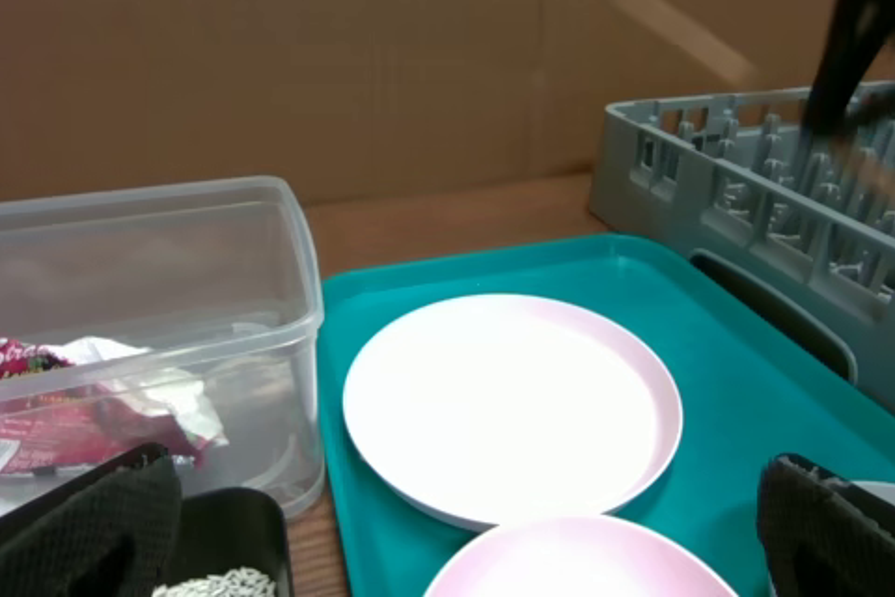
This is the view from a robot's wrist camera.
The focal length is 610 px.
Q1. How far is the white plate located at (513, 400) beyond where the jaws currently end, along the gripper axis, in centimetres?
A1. 21.5

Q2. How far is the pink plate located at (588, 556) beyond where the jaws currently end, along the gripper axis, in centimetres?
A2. 8.9

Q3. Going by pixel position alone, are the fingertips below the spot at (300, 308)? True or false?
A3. true

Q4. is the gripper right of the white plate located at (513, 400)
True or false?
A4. false

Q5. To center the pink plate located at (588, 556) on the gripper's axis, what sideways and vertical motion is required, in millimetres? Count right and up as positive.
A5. (46, -133)

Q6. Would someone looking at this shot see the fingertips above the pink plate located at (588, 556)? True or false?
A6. true

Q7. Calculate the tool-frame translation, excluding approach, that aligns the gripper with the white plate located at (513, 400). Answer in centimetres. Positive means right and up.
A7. (2.5, -15.8)

